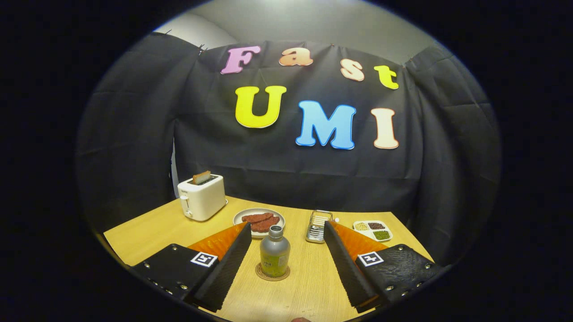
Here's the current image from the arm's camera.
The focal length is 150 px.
Looking at this photo, what's the depth of the plate near (239,214)? around 53.5 centimetres
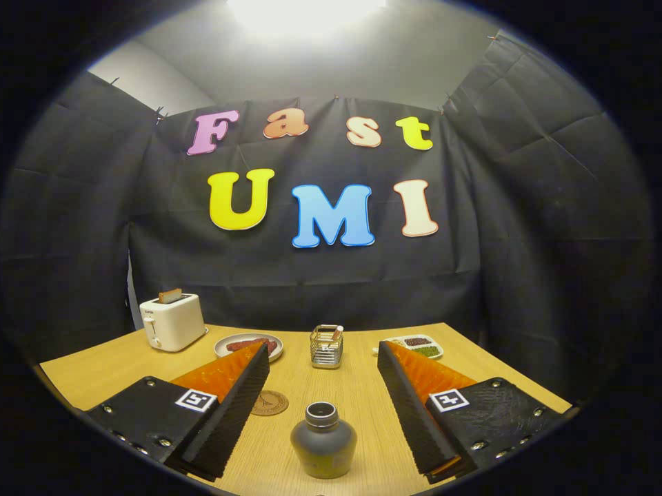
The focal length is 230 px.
Looking at this photo, what's the depth of the round coaster near (270,402)? around 32.0 centimetres
